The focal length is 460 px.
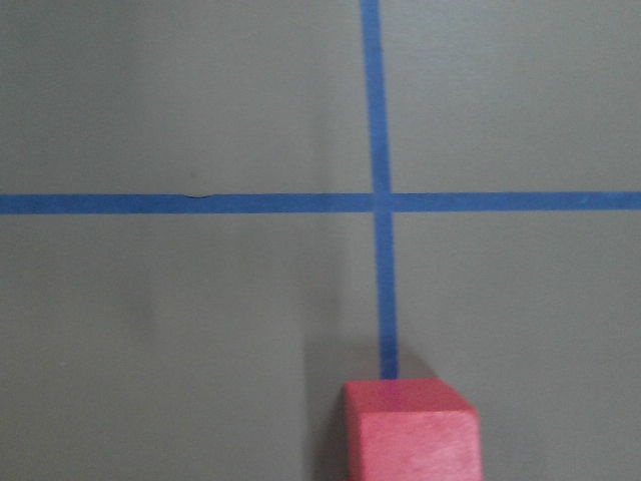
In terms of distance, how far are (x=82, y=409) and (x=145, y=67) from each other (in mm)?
184

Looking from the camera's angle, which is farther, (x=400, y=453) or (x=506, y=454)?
(x=506, y=454)

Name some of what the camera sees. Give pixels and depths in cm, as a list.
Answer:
- red block (412, 432): 19.5 cm

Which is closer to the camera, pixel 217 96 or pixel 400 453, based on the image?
pixel 400 453

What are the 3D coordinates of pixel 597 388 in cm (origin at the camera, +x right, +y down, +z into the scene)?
(15.5, 8.2, 25.9)

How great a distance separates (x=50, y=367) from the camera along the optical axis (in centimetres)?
24.1

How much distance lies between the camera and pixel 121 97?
0.249 metres

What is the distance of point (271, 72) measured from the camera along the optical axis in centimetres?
25.6

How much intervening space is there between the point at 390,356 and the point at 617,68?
21.2cm

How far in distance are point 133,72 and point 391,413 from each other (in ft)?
0.709

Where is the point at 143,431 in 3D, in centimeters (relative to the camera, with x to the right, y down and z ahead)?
(-9.3, 9.9, 24.4)

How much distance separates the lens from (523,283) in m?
0.259

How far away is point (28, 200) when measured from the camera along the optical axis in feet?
0.798

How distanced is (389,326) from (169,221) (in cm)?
13.1

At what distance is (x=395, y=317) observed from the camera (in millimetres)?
254

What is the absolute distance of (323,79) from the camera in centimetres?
25.8

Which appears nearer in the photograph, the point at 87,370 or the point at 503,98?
the point at 87,370

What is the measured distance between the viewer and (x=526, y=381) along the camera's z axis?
25.7cm
